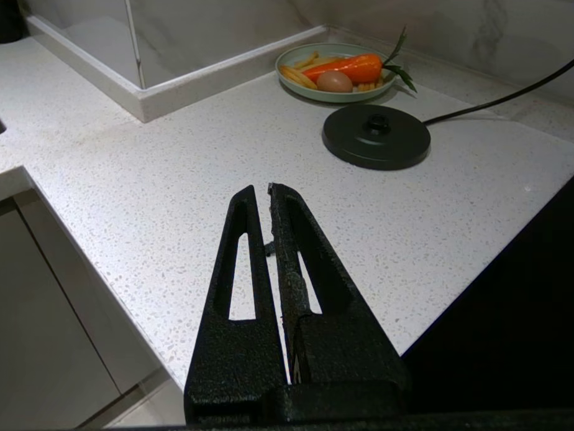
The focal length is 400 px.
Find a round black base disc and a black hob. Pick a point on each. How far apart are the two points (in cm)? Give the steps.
Round black base disc: at (376, 136), depth ≈ 53.2 cm
Black hob: at (525, 347), depth ≈ 32.6 cm
Difference in the image plane ≈ 21.5 cm
Depth difference = 53.2 − 32.6 = 20.6 cm
Straight-line distance = √(difference in the image plane² + depth difference²) = √(21.5² + 20.6²) = 29.8 cm
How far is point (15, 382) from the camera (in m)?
0.766
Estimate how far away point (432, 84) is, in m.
0.649
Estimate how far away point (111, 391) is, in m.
1.008
